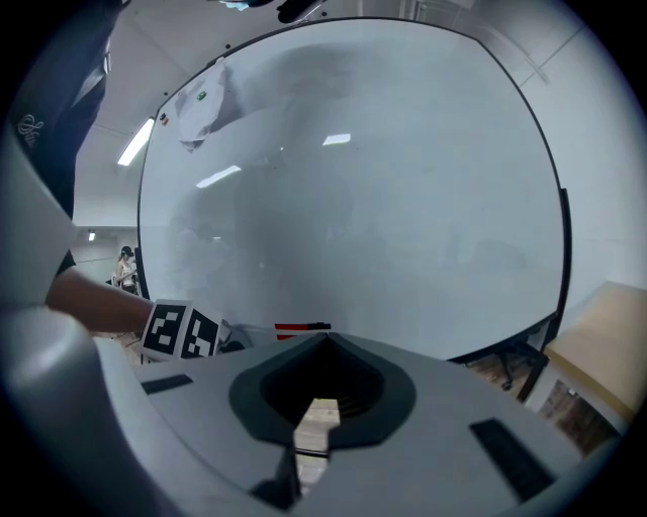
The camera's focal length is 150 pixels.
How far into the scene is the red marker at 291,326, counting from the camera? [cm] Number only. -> 23.4
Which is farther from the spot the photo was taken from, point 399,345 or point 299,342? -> point 399,345
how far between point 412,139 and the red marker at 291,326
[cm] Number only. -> 34.7
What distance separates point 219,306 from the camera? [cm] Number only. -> 25.8
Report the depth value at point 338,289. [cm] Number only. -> 21.5
